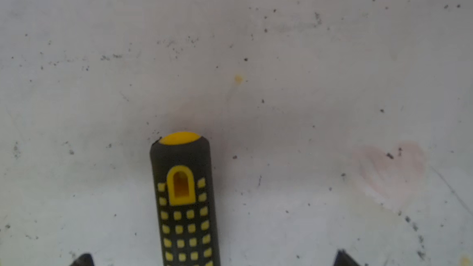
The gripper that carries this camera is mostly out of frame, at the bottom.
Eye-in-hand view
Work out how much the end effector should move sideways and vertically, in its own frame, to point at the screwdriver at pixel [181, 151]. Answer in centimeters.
1.5 cm left / 2.1 cm up

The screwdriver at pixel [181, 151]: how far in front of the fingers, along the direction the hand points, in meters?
0.031 m

